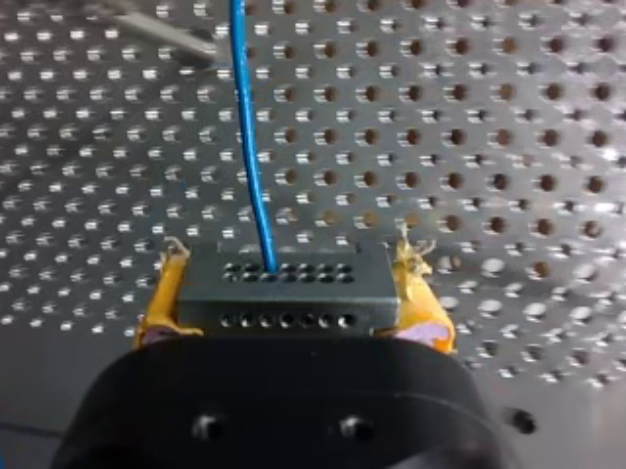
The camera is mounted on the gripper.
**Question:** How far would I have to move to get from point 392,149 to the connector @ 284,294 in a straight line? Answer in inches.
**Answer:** 7.2 in

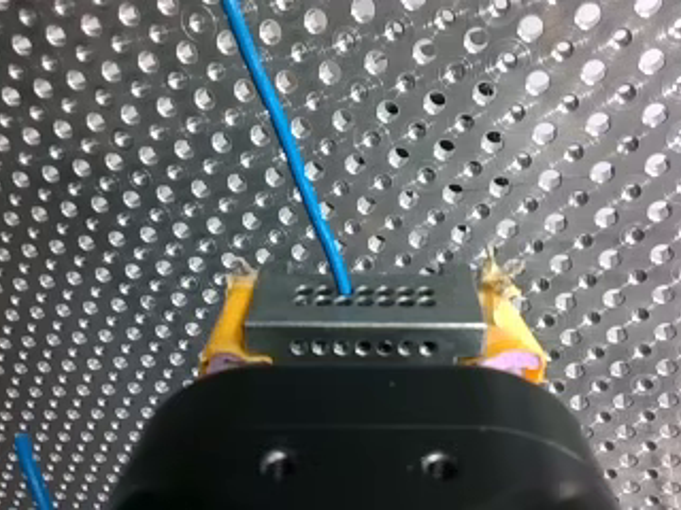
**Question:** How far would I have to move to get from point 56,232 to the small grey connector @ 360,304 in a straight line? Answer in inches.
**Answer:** 11.1 in

